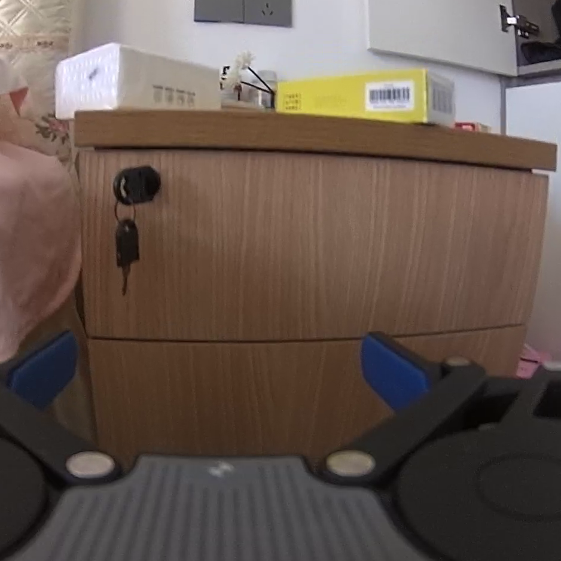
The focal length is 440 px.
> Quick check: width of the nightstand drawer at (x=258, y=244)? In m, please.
0.139
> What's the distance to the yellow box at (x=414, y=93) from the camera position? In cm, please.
28.7
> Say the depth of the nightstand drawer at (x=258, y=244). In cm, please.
31.5
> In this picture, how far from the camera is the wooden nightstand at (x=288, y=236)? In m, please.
0.315
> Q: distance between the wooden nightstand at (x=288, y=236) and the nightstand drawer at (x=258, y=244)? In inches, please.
0.9
